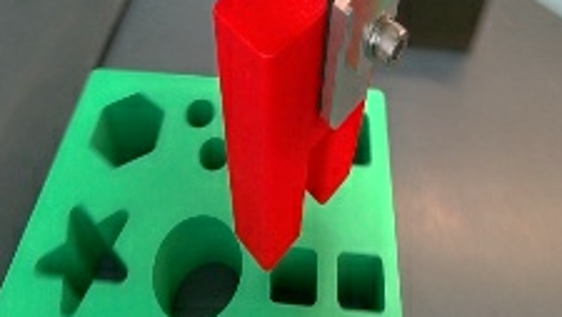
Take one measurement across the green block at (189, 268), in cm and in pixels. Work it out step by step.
Actual size ≈ 23.0 cm
Endpoints: (11, 268), (395, 268)
Size in the image = 395 - 11 = 384 px
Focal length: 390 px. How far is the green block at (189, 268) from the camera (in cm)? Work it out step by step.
Depth = focal length × actual size / size in the image = 390 × 23.0 / 384 = 23.4 cm
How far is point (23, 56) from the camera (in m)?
0.390
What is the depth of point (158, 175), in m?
0.264
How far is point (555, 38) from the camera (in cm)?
40.7
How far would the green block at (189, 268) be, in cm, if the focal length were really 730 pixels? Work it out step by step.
Depth = focal length × actual size / size in the image = 730 × 23.0 / 384 = 43.7 cm
